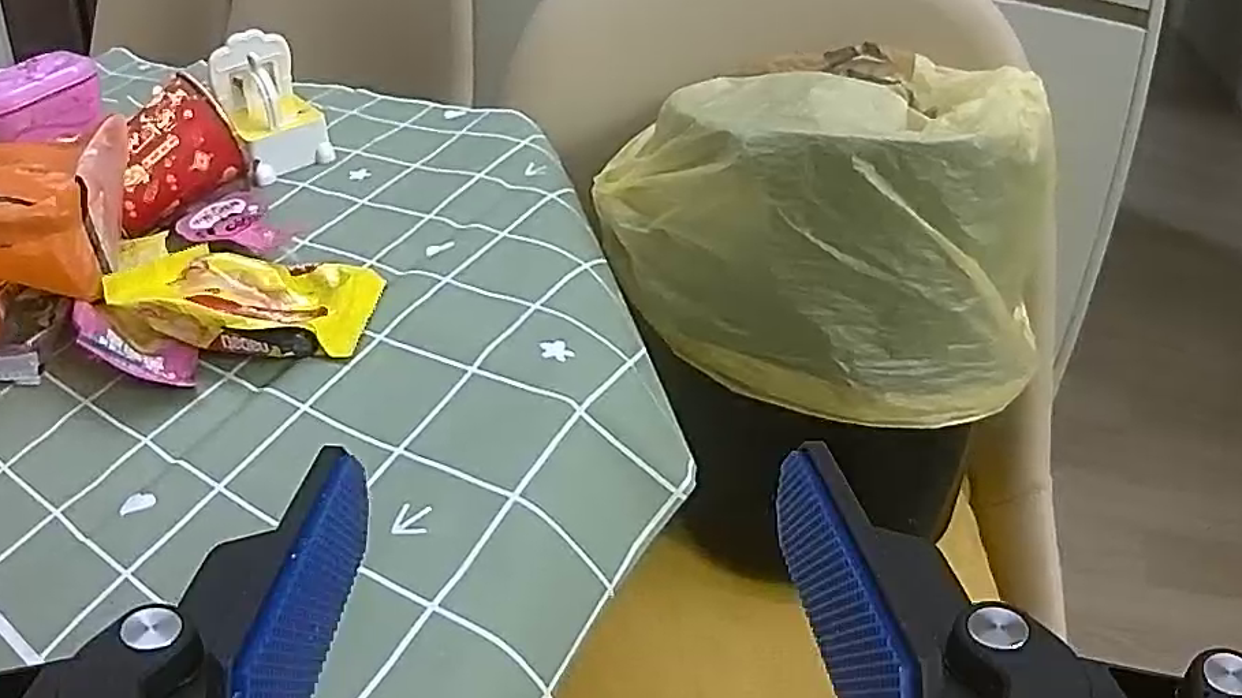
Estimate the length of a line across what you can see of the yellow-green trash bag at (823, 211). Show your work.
True size ≈ 17.2 cm
Edge pixels: (823, 73), (823, 417)
Size in the image = 417 - 73 = 344 px
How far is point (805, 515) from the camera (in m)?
0.109
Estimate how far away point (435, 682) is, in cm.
22.3
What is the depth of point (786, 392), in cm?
41.0
